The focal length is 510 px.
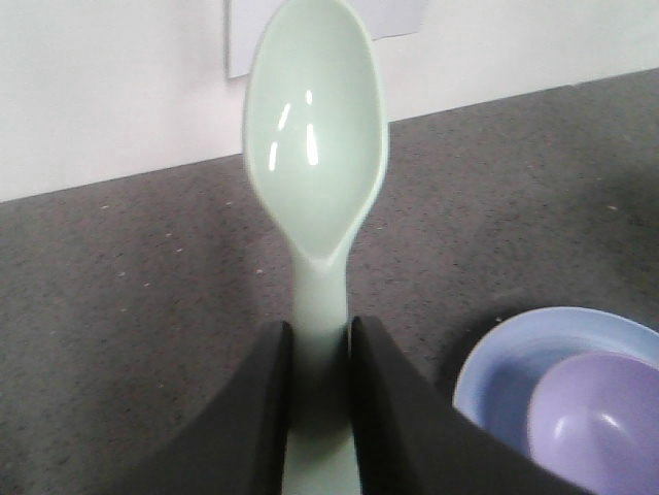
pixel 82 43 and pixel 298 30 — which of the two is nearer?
pixel 298 30

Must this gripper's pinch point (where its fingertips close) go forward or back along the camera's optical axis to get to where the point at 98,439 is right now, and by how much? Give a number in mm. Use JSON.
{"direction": "forward", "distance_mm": 238}

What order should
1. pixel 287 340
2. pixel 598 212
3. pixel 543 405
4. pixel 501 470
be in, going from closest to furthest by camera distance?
pixel 501 470, pixel 287 340, pixel 543 405, pixel 598 212

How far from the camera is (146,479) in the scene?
0.203 ft

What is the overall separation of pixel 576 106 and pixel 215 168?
1.436 ft

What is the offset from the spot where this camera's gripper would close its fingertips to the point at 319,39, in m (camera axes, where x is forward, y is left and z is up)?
(0.001, 0.000, 0.074)

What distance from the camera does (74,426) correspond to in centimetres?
36.3

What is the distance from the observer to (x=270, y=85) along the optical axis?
120mm

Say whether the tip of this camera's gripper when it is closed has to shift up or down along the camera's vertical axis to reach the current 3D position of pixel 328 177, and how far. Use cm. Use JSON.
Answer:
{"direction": "up", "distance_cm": 4.1}

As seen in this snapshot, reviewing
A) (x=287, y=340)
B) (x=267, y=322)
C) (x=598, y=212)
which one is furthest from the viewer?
(x=598, y=212)

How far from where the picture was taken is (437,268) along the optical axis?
1.528 feet

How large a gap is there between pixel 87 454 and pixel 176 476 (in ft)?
1.139

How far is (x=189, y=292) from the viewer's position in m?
0.436

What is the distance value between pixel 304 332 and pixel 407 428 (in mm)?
41

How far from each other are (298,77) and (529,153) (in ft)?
1.671

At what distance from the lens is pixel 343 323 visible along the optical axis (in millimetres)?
112

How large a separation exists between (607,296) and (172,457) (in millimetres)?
478

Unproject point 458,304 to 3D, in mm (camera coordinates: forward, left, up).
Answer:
(442, -120, -69)

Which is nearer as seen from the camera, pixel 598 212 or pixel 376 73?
pixel 376 73

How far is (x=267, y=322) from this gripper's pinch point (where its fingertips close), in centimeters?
30.8

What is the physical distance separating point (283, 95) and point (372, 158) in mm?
26

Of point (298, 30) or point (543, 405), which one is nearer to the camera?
point (298, 30)

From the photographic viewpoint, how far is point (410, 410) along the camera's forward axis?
7.9cm

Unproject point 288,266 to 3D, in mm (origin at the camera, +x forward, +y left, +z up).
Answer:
(459, 28, -38)

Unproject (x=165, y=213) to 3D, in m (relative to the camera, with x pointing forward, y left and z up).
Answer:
(0.488, 0.148, 0.010)

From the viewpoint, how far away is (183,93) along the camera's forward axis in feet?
1.524

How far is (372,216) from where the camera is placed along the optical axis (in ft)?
1.645
